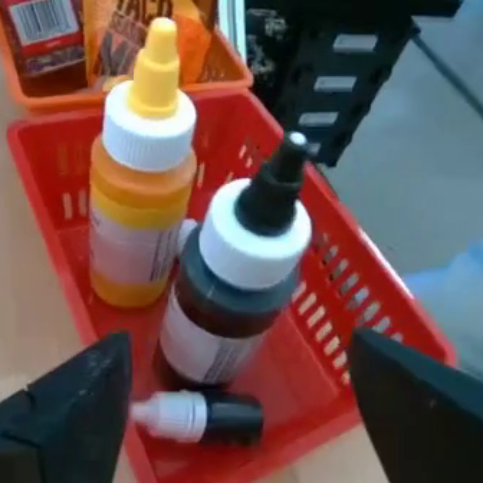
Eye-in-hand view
Is the target, the yellow-capped bottle located at (138, 180), left or right of where the fingers are? Tell me briefly.
Answer: That's left.
sideways offset the orange bin located at (108, 51) vs gripper
Give it in cm. Tell me briefly.
Answer: That's 5.3 cm to the left.
Relative to the gripper, how far over to the left or right is the small dropper bottle located at (199, 417)? Give it in cm. Tell me briefly.
Answer: 0.9 cm to the left to line up with the small dropper bottle located at (199, 417).
How far above or below the gripper's pointing line is the small dropper bottle located at (199, 417) in the wrist camera image? Give it in cm. Tell me briefly.
Answer: Just 4.9 cm down.
How far apart are the fingertips and the dark bottle located at (235, 281)? Give it in cm. Tell me briefly.
Answer: Roughly 1.9 cm.
How much more forward travel do the fingers need to be level with the yellow-capped bottle located at (138, 180)? Give it in cm. Tell me briefly.
Answer: 4.5 cm forward.
